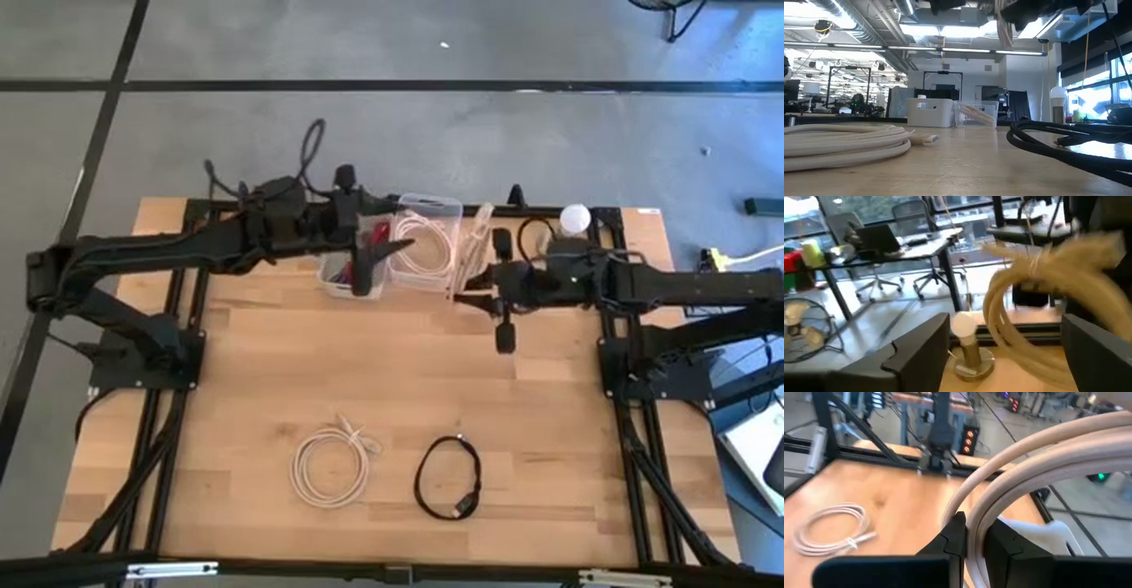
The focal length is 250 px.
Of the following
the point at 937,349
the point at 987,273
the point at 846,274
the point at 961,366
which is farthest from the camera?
the point at 846,274

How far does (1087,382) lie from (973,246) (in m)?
3.340

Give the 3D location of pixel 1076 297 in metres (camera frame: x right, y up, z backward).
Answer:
(0.109, -0.004, -0.218)

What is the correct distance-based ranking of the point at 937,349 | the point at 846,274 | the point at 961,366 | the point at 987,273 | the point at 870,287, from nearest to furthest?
the point at 937,349
the point at 961,366
the point at 987,273
the point at 870,287
the point at 846,274

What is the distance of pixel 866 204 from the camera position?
348.9 centimetres

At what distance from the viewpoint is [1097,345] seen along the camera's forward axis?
0.244 ft

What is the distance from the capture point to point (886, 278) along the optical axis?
3.777 m

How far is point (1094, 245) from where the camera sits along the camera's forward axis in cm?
21.0

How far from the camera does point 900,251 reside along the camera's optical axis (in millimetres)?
2097

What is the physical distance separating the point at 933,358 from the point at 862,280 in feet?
13.559

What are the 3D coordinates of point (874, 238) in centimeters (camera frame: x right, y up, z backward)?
(-73.5, 49.6, -223.8)

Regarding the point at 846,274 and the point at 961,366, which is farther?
the point at 846,274

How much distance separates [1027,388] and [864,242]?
2.152 metres

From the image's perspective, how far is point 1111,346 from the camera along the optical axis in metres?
0.071

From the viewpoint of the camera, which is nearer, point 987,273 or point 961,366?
point 961,366

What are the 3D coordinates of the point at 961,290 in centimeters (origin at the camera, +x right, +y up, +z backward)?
(4.5, 4.6, -281.5)

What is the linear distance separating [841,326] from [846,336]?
0.926 ft

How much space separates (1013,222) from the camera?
120.5 cm

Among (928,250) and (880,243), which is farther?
(880,243)

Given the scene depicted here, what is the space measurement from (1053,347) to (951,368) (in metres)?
0.259

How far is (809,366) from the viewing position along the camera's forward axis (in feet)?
7.758

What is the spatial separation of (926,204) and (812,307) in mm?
1734

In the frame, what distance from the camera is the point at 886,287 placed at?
11.860ft
